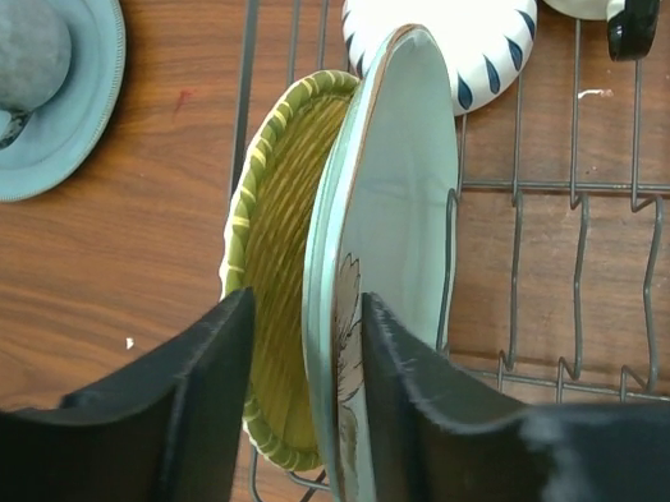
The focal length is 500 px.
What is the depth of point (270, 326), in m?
0.177
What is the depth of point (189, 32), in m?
0.384
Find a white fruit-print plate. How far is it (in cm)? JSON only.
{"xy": [382, 235], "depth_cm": 20.0}
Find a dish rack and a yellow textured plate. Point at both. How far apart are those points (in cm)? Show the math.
Dish rack: pixel (636, 385), depth ≈ 27.3 cm
Yellow textured plate: pixel (271, 203), depth ≈ 17.4 cm
Gap across the image ≈ 21.3 cm
Depth gap = 27.3 - 17.4 = 9.9 cm
Total distance = √(gap across the image² + depth gap²) = √(21.3² + 9.9²) = 23.5 cm
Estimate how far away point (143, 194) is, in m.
0.384
